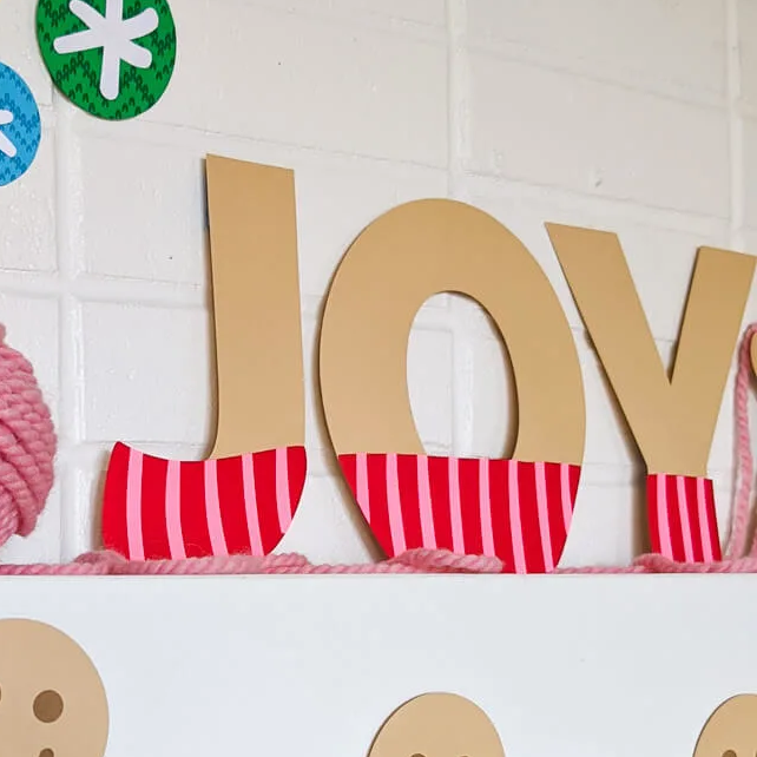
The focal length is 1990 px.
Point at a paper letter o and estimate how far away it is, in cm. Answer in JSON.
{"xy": [382, 388], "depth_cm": 80.3}
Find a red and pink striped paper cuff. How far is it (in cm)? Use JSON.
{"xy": [465, 505], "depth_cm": 81.8}
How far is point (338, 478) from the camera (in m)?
0.81
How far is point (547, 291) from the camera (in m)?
0.85
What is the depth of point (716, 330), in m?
0.90
